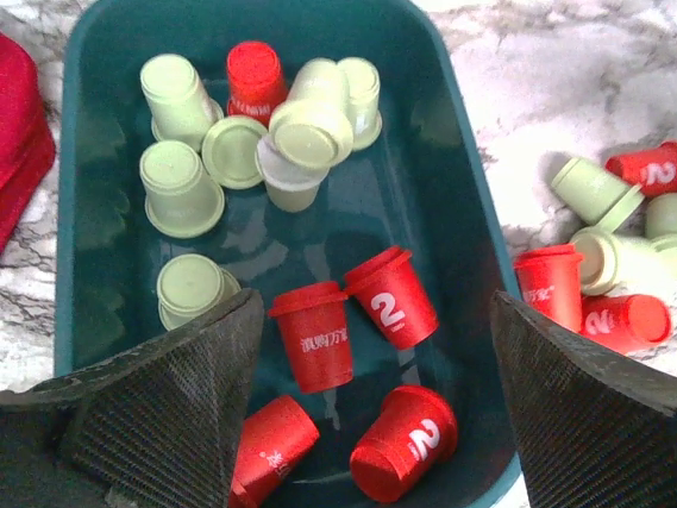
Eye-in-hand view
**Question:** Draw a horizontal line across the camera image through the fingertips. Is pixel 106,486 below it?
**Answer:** Yes.

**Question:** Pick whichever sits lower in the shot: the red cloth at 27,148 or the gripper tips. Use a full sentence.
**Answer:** The gripper tips are lower in the shot.

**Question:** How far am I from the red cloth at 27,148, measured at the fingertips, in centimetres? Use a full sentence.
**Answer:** The distance separating the red cloth at 27,148 from the fingertips is 19.1cm.

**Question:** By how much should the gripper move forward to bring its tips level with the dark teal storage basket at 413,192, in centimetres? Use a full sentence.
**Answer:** The forward offset of the dark teal storage basket at 413,192 from the gripper's fingertips along the approach axis is 10.2cm.

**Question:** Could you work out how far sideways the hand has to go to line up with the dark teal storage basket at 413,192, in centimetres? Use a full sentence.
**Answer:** The left/right displacement of the dark teal storage basket at 413,192 relative to the tool tip is 2.4cm right.

